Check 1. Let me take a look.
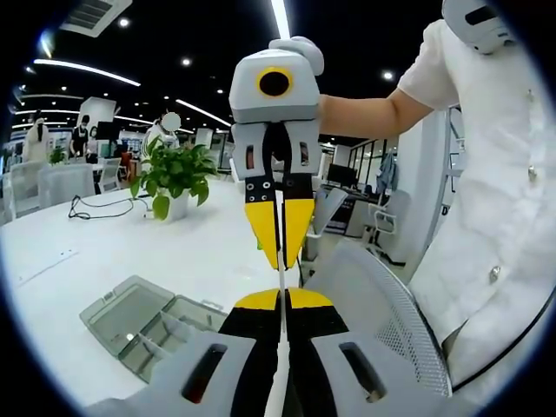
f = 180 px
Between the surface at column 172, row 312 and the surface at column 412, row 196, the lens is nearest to the surface at column 172, row 312.
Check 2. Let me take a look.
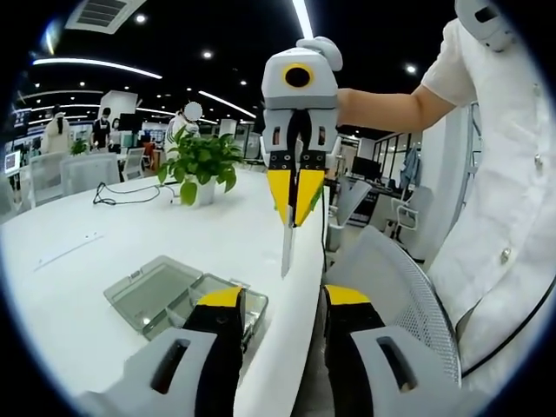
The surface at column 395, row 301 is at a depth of 0.18 metres.
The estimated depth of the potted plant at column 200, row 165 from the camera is 0.60 metres.
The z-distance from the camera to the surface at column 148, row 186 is 0.80 metres.
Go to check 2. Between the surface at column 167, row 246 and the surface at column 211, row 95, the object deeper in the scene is the surface at column 211, row 95.
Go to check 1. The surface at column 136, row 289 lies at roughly 0.22 metres from the camera.
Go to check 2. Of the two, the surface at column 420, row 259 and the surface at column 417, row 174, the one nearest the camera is the surface at column 420, row 259.
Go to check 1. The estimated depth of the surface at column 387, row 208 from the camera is 2.44 metres.
